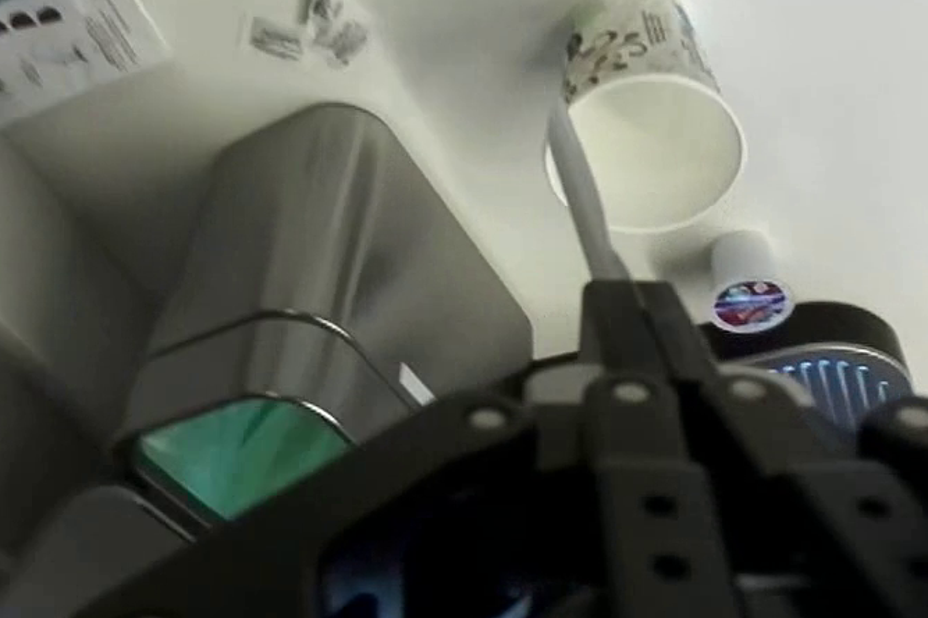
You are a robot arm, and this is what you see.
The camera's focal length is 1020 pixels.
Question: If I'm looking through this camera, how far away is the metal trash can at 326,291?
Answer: 48.0 cm

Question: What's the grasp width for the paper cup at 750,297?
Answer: 3.9 cm

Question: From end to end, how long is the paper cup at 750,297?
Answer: 6.4 cm

